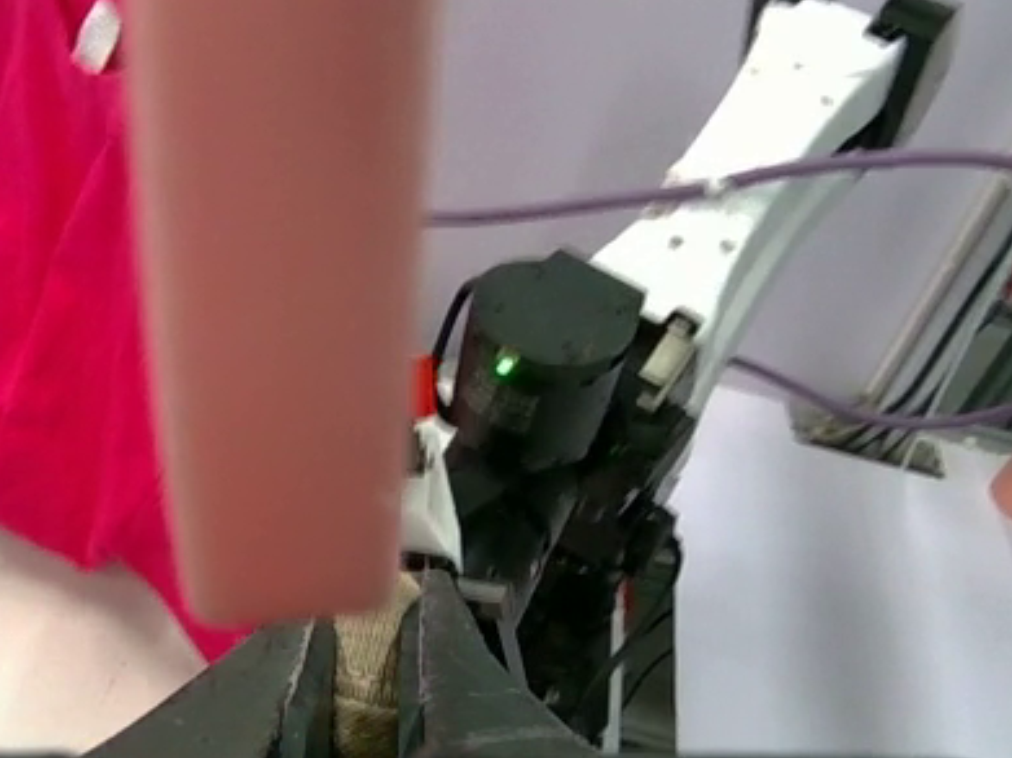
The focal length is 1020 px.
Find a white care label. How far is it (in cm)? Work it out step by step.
Position in the image: (89, 53)
Opposite edges: (85, 69), (112, 2)
Span in pixels = √((112 - 85)² + (69 - 2)²) = 72 px
True span ≈ 3.6 cm
Depth = focal length × true span / span in pixels = 1020 × 3.6 / 72 = 51.0 cm
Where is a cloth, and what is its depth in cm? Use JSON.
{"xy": [19, 345], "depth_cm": 56.9}
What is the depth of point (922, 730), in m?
0.650
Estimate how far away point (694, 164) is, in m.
0.454
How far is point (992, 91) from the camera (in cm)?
69.1
